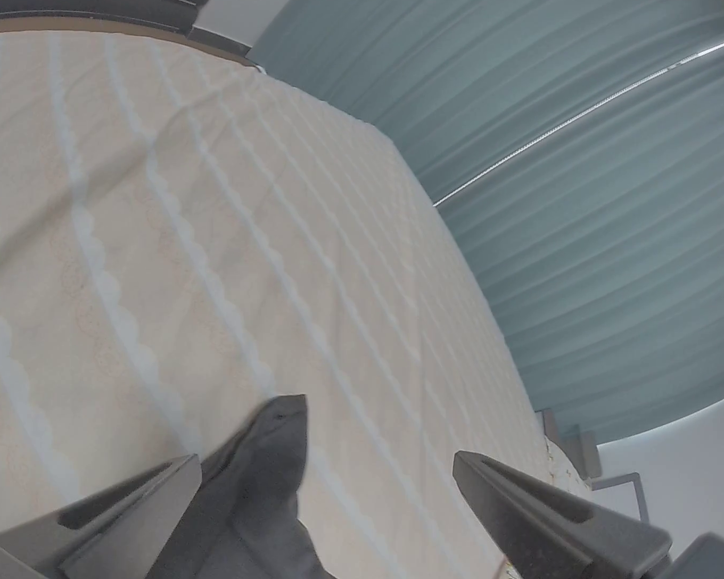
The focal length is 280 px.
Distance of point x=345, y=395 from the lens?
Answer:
Approximately 25.7 cm.
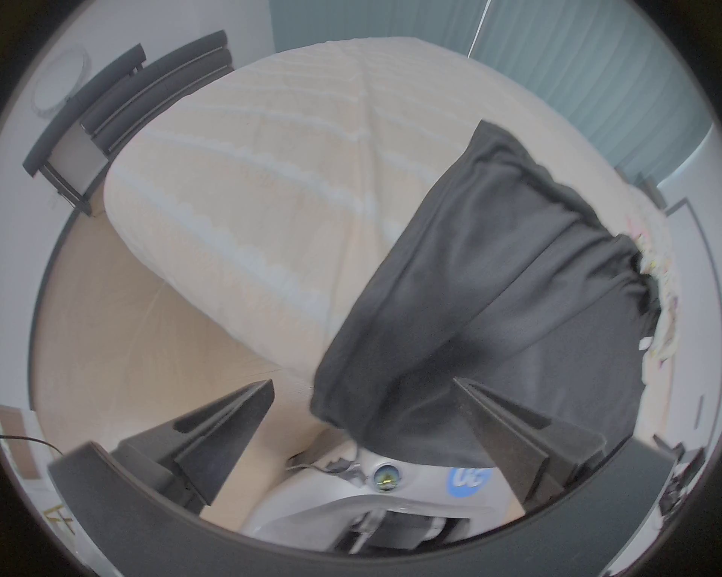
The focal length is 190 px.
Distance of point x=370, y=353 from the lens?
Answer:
Approximately 11.8 cm.
